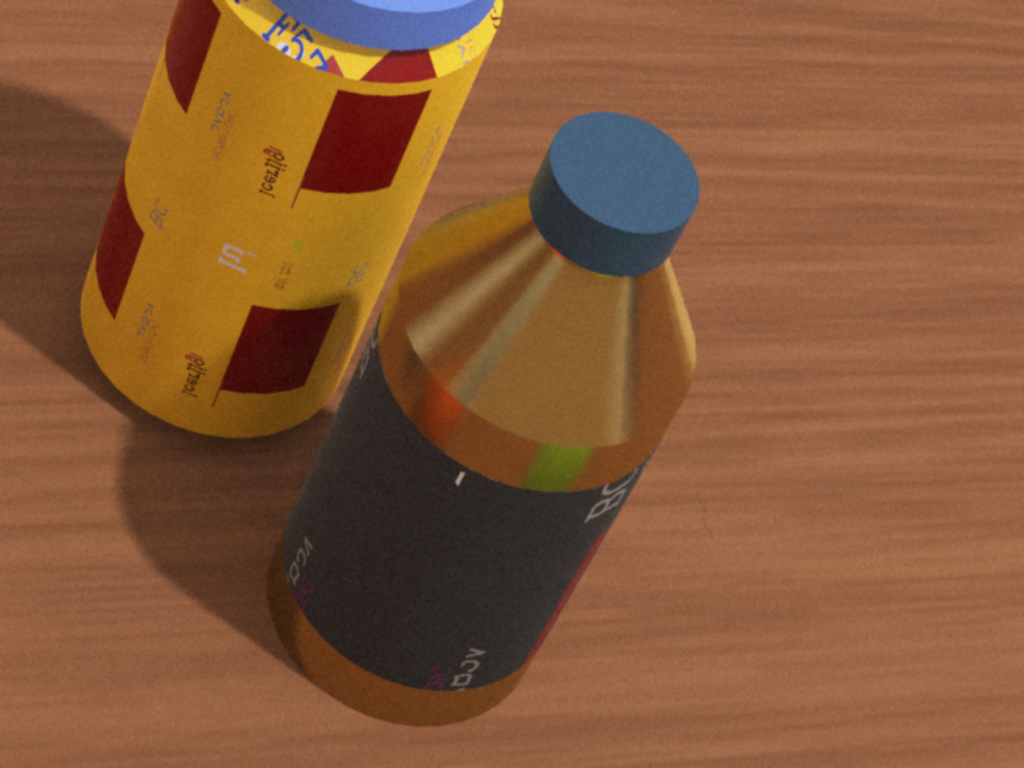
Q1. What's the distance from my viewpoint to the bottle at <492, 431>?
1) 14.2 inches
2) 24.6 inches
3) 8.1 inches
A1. 2

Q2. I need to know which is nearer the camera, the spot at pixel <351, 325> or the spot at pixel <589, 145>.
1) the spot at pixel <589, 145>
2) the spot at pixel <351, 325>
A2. 1

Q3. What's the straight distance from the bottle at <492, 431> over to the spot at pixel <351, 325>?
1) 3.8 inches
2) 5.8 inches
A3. 1

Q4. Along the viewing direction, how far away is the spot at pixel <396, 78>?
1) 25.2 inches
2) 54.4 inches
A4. 1

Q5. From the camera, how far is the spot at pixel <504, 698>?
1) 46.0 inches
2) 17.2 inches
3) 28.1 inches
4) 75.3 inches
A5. 3

